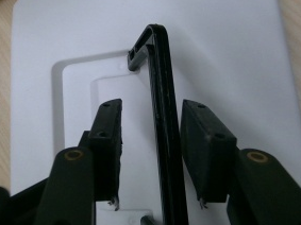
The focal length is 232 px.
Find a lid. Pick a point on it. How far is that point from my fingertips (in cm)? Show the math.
Where the fingertips would meet: pixel (146, 114), depth ≈ 11.2 cm
Lid: pixel (233, 41), depth ≈ 13.5 cm
Ahead = object depth - fingertip depth = 13.5 - 11.2 = 2.3 cm
Right of the fingertips ≈ 5.3 cm
Down from the fingertips ≈ -4.1 cm
Straight-line distance = sqrt(ahead^2 + right^2 + down^2) = sqrt(2.3^2 + 5.3^2 + (-4.1)^2) = 7.1 cm
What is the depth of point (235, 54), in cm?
13.4
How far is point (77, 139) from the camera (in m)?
0.149
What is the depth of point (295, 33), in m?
0.151
